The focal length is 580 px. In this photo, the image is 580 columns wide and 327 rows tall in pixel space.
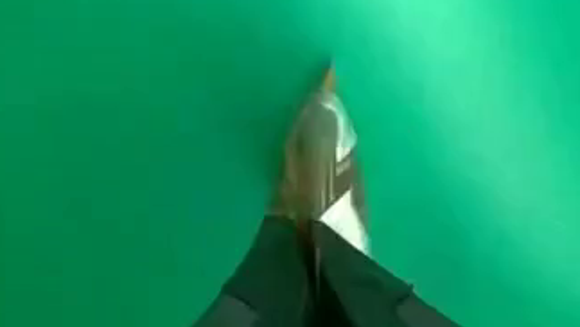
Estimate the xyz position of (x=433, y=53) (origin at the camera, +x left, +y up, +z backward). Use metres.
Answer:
(-0.048, 0.037, -0.199)

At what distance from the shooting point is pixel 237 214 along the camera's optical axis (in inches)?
8.28

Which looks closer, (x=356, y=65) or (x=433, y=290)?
(x=356, y=65)

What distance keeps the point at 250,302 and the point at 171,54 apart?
0.139m

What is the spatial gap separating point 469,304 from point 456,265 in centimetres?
1.7

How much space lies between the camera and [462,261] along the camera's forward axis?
22.0cm

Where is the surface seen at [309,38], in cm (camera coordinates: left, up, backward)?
(-0.6, 4.2, -19.5)

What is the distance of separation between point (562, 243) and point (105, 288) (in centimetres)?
17.0

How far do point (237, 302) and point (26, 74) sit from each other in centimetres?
15.6

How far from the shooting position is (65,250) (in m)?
0.211

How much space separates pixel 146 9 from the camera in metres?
0.190

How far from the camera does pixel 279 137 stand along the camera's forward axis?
20.3 centimetres

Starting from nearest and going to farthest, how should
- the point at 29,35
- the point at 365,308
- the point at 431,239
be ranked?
the point at 365,308 → the point at 29,35 → the point at 431,239

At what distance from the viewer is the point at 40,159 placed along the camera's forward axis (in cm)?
20.1

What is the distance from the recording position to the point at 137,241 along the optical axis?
0.211 metres

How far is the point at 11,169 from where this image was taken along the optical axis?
20.1cm

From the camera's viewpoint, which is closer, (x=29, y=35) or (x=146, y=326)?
(x=29, y=35)

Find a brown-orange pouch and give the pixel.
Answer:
(322, 150)
